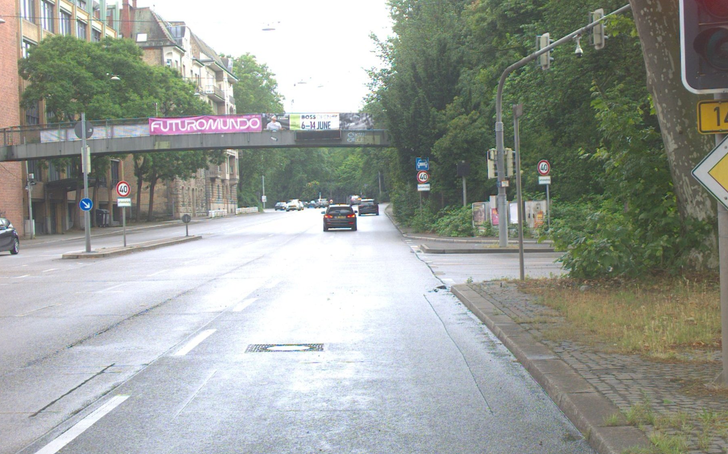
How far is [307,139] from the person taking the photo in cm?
7472

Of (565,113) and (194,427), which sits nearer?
(194,427)

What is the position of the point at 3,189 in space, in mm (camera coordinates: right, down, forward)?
(-20460, -2108, 78446)

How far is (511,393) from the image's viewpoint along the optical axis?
11124 mm

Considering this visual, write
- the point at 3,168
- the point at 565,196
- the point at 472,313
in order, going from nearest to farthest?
the point at 472,313, the point at 565,196, the point at 3,168

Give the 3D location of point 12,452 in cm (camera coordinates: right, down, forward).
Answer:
(-218, 139, 857)

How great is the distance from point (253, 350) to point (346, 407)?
424 centimetres

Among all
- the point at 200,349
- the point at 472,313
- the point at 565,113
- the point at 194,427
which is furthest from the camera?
the point at 565,113

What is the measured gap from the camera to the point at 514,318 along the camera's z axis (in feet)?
55.2

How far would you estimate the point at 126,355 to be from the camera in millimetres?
14312

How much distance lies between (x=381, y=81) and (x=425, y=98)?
8.61 m

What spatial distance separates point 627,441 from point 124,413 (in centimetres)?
385

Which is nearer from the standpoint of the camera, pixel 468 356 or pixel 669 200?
pixel 468 356

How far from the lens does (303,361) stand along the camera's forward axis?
1344cm

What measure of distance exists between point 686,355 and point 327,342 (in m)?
4.45

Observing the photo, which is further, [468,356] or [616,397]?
[468,356]

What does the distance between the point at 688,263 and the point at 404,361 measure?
9.61 metres

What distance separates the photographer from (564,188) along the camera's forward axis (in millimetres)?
58217

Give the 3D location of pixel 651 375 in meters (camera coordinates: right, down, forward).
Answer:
(2.27, 1.17, 10.95)

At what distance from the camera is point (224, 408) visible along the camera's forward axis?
10.5 meters

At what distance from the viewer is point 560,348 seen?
42.8ft

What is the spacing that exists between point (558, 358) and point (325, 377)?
2.11m

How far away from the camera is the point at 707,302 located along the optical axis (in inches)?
713
